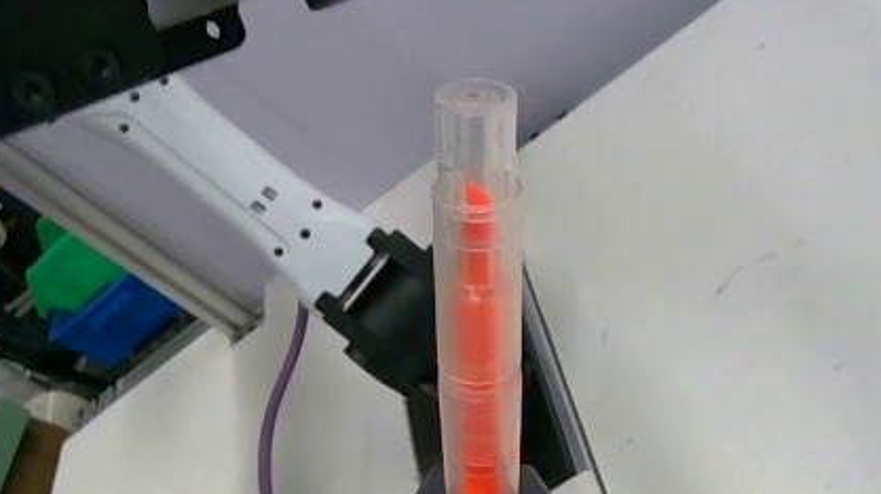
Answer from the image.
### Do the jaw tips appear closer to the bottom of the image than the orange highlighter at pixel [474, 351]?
yes

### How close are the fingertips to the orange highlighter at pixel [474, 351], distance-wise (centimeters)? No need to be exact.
about 6 centimetres

